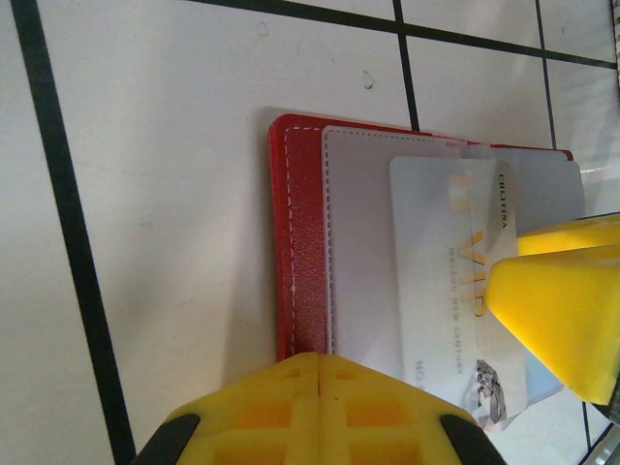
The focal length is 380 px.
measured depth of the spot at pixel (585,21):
205 millimetres
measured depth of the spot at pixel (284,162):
89 millimetres
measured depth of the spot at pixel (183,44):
82 millimetres
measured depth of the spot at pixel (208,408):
66 millimetres
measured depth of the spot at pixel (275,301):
93 millimetres
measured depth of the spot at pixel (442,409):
66 millimetres
